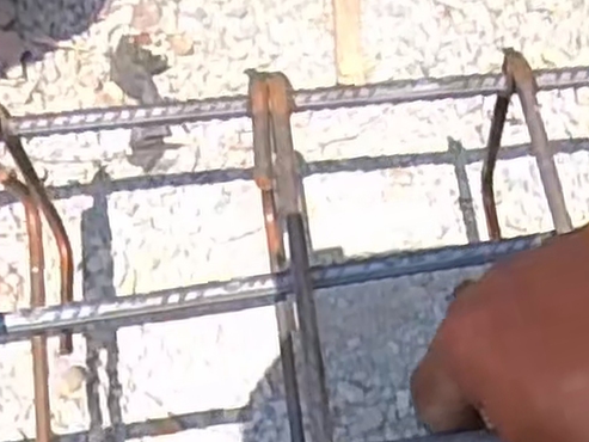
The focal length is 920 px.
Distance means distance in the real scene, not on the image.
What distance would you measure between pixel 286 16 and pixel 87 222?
201mm

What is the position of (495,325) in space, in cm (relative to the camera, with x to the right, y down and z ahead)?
(6.0, 3.1, 27.1)

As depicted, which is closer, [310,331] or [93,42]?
[310,331]

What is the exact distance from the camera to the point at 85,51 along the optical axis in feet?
2.006

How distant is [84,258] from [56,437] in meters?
0.109

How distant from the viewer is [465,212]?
1.903ft

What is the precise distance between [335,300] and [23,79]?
0.248 meters

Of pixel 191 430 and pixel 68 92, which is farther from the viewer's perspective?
pixel 68 92

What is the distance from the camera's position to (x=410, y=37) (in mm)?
628

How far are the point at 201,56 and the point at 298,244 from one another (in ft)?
0.974

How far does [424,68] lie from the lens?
616mm

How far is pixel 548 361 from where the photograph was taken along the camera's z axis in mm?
251

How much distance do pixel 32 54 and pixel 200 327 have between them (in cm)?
21.9

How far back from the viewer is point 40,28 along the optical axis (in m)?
0.621

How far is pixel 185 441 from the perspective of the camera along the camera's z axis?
1.677 ft

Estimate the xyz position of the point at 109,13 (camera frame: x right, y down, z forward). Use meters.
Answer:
(-0.125, -0.141, 0.630)

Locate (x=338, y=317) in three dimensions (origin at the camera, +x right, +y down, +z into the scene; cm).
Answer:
(2.6, 5.7, 53.9)

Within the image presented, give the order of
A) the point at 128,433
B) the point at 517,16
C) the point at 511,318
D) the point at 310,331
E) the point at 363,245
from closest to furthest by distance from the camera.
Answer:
1. the point at 511,318
2. the point at 310,331
3. the point at 128,433
4. the point at 363,245
5. the point at 517,16

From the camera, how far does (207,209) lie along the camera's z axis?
1.872ft

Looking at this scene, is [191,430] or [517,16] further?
[517,16]

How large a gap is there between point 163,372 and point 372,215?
6.34 inches

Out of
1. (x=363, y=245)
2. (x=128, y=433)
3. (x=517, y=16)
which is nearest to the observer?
(x=128, y=433)

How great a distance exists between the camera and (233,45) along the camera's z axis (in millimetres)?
627
